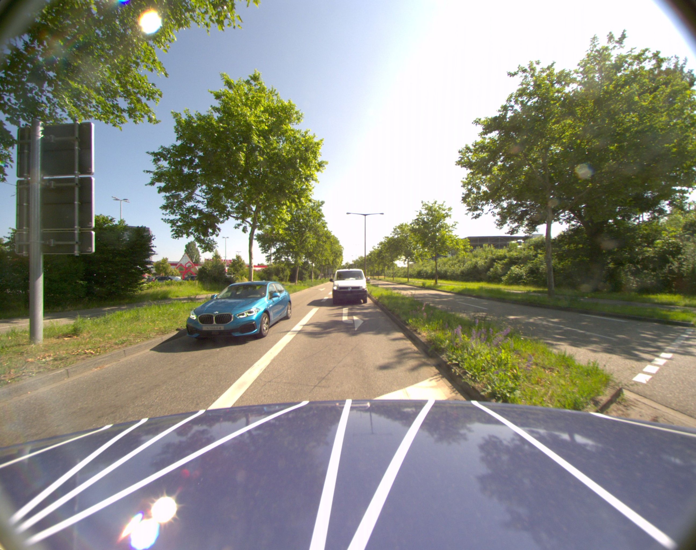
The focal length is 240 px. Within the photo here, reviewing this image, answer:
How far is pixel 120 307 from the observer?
1309cm

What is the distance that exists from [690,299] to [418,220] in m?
22.5

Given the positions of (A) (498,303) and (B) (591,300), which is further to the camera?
(B) (591,300)

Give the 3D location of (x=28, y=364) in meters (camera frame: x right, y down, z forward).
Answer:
(-5.88, 1.60, 4.49)

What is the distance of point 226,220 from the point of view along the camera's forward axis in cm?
1572

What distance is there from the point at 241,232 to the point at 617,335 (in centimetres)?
2057

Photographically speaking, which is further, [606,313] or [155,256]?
[155,256]

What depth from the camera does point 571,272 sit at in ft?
77.1

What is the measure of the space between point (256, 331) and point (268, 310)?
3.20ft

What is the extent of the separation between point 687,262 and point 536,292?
9053 millimetres

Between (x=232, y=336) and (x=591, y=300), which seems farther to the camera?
(x=591, y=300)

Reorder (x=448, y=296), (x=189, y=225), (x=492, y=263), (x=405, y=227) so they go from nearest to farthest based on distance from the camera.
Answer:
(x=189, y=225), (x=448, y=296), (x=492, y=263), (x=405, y=227)

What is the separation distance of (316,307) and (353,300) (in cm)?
199

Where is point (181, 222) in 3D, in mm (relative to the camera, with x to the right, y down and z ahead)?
(-9178, -3010, 13366)

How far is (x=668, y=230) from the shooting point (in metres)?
18.8

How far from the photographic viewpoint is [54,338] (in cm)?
625

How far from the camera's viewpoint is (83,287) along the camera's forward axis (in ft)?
41.1

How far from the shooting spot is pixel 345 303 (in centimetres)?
1449

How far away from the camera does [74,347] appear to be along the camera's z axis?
18.2 ft

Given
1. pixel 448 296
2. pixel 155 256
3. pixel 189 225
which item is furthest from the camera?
pixel 448 296

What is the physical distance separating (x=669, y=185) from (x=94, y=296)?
28.2 m

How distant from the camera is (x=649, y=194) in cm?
908

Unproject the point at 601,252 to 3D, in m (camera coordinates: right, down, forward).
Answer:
(22.05, -2.24, 21.38)
